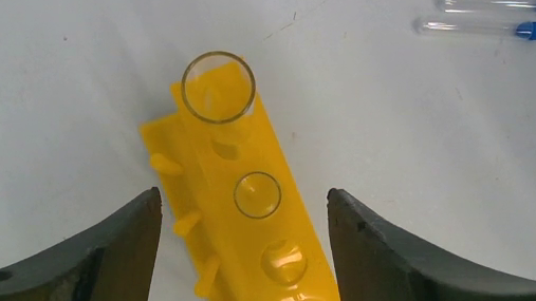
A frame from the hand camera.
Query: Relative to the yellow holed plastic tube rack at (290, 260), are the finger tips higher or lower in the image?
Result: higher
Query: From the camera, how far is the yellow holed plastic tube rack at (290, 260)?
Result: 8 inches
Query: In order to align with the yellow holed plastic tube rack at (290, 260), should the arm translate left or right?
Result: right
